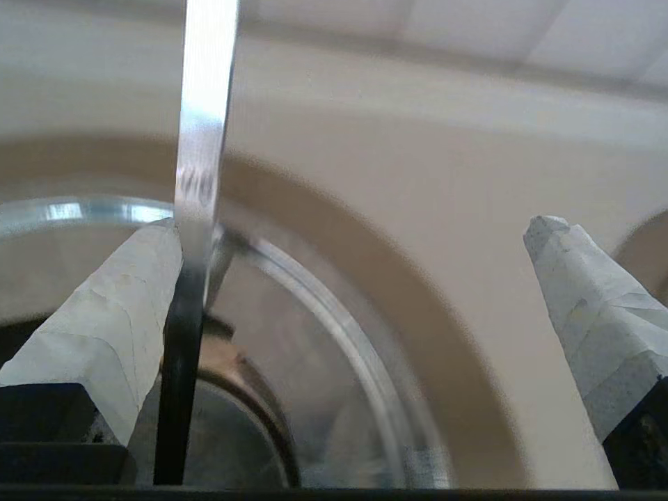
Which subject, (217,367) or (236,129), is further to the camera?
(236,129)

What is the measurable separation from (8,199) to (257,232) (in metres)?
0.10

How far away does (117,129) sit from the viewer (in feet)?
0.67

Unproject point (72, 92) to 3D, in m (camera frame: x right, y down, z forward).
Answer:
(-0.124, -0.075, 0.208)

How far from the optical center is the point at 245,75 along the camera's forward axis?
9.00 inches

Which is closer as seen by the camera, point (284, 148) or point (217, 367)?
point (217, 367)

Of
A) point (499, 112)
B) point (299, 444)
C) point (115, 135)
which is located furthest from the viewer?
point (499, 112)

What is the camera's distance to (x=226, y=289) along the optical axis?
178 mm

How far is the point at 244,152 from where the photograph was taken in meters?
0.21

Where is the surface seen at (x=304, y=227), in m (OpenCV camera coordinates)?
(-0.013, -0.010, 0.198)

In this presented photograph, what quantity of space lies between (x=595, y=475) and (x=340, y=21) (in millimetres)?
232

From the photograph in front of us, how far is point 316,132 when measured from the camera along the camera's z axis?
0.23m

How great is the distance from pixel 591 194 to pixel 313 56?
0.559ft

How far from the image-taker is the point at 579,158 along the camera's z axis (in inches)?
10.60

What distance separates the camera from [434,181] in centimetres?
23.3

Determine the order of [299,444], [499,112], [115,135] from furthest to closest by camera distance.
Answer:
[499,112] > [115,135] > [299,444]

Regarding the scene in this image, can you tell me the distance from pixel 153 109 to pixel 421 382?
0.17 metres

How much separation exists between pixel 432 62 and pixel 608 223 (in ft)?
0.43

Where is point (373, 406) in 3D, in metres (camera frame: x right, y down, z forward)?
(0.014, 0.058, 0.168)

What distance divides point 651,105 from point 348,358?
0.26m

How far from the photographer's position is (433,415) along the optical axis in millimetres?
171

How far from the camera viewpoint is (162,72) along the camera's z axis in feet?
0.72

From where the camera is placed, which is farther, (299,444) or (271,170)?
(271,170)
